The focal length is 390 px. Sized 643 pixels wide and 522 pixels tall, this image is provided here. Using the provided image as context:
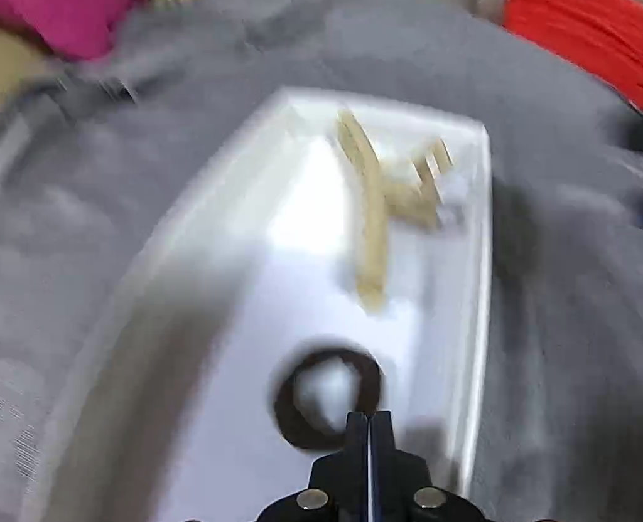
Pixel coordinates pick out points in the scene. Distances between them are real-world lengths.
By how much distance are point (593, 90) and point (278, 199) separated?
65.3 centimetres

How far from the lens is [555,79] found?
516 millimetres

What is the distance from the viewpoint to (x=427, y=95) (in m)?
0.375

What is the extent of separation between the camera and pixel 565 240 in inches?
9.06

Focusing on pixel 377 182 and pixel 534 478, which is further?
pixel 377 182

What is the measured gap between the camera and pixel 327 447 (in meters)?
0.131

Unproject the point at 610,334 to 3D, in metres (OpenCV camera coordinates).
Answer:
(0.166, 0.037, 0.174)

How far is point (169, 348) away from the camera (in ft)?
0.538

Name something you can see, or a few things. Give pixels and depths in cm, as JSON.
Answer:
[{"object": "white tray", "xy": [215, 295], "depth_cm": 18.2}, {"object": "grey cloth", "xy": [553, 369], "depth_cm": 15.7}]

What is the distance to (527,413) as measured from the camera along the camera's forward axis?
14.3 cm

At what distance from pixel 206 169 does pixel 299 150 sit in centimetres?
6.5

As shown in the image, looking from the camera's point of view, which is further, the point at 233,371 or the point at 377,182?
the point at 377,182

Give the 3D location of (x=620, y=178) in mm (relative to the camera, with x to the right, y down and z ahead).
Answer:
(307, -103, 309)

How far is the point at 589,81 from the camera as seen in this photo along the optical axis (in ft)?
1.773

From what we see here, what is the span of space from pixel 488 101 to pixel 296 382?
0.402m

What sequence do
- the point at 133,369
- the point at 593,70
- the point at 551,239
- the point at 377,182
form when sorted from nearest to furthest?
the point at 133,369
the point at 377,182
the point at 551,239
the point at 593,70

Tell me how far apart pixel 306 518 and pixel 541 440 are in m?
0.125

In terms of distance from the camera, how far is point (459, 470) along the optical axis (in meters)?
0.099
